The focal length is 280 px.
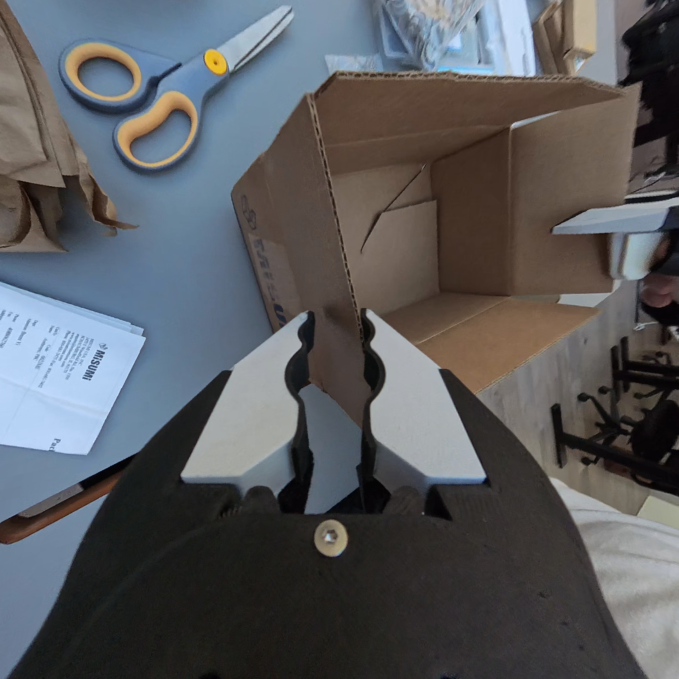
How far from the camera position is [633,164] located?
2.342m

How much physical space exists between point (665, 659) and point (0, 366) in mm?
479

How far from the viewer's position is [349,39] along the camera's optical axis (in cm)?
29.5

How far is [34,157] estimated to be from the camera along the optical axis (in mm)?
138

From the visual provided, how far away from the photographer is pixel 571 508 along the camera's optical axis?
0.994 ft

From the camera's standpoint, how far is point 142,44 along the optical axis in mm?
217

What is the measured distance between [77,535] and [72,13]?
38.8cm

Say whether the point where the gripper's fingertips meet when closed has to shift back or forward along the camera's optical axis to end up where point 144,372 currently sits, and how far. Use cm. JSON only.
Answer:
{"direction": "forward", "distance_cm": 8.9}

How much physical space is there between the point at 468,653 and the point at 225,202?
11.81 inches

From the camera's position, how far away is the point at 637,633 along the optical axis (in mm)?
193

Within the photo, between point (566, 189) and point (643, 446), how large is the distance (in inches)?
108.69

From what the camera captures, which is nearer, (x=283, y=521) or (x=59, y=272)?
(x=283, y=521)

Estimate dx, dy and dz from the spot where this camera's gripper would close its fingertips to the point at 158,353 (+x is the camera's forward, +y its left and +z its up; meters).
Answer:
(0.093, 0.155, -0.026)

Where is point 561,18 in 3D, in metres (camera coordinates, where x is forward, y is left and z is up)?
(0.410, -0.319, 0.462)

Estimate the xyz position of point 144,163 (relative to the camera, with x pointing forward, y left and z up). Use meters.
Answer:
(0.219, 0.150, 0.136)

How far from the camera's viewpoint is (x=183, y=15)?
227mm

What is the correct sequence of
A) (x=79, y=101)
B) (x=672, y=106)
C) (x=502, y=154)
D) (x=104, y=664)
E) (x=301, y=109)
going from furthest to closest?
1. (x=672, y=106)
2. (x=502, y=154)
3. (x=79, y=101)
4. (x=301, y=109)
5. (x=104, y=664)

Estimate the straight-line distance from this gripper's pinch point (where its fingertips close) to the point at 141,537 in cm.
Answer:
11.8

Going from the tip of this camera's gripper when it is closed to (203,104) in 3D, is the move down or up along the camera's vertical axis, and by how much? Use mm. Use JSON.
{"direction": "up", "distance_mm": 178}

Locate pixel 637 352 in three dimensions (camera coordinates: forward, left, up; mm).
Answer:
(2815, -2940, -128)

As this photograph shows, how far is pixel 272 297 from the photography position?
9.27 inches

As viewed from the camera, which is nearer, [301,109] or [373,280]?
[301,109]

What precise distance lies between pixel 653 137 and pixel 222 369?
2038 millimetres

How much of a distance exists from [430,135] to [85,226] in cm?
26.5

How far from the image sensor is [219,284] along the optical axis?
0.262 metres

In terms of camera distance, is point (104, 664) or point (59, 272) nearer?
point (104, 664)

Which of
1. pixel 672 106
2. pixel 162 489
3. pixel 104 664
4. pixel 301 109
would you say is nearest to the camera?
pixel 104 664
